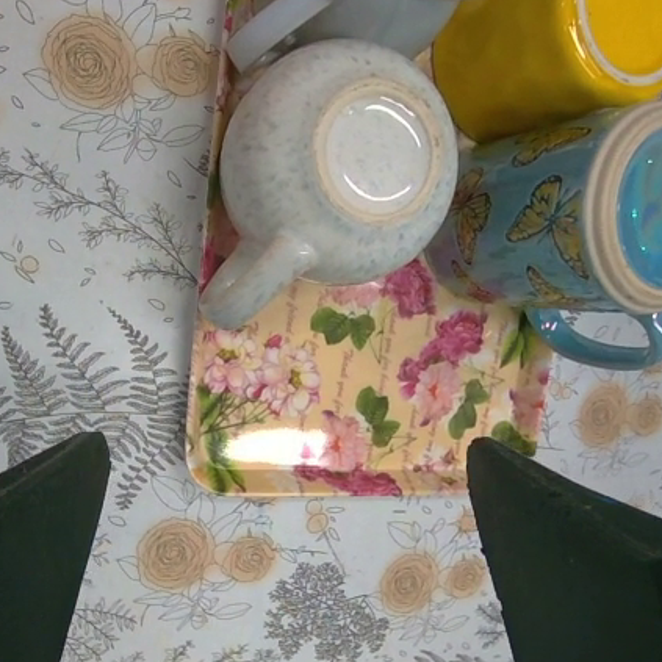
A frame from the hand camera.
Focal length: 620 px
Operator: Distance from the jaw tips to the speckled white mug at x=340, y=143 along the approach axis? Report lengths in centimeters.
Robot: 12.3
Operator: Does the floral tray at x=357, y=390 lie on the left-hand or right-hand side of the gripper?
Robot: right
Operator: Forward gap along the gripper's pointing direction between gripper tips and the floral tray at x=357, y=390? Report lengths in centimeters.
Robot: 12.7
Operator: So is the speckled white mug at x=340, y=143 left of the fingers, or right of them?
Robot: right
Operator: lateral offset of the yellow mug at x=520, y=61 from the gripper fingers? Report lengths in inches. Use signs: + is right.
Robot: 4.0
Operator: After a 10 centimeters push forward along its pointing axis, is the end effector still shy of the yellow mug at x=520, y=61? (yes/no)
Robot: yes
